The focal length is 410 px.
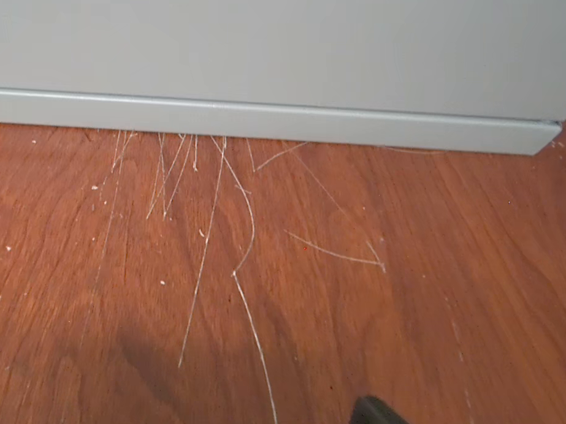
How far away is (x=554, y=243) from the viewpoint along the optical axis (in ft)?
0.797

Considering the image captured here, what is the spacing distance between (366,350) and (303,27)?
0.124 metres

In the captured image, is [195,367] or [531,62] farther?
[531,62]

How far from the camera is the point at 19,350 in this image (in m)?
0.136

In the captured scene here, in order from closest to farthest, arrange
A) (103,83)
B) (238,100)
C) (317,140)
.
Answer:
(103,83)
(238,100)
(317,140)

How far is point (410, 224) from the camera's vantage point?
225 mm

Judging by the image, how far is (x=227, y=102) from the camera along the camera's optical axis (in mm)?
206

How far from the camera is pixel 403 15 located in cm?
18.7

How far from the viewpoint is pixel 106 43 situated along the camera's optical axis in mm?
164

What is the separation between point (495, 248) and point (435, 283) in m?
0.039

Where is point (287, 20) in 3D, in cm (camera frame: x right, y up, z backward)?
(0.1, 7.4, -17.6)

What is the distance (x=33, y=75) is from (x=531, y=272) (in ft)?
0.789

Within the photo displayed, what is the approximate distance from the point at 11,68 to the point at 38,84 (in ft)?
0.046

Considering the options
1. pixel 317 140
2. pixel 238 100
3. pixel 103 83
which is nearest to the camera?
pixel 103 83

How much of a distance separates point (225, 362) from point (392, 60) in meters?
0.142

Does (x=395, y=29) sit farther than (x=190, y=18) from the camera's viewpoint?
Yes

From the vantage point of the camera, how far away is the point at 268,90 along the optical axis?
20.4 centimetres

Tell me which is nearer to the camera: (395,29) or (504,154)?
(395,29)

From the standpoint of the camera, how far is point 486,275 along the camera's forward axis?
0.221m

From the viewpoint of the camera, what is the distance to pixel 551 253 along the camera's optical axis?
239 millimetres

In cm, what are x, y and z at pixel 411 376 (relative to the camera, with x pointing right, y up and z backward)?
(4.4, -5.7, -18.4)

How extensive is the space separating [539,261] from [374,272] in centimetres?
7.8

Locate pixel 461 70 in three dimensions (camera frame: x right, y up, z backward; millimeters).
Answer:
(74, 60, -218)
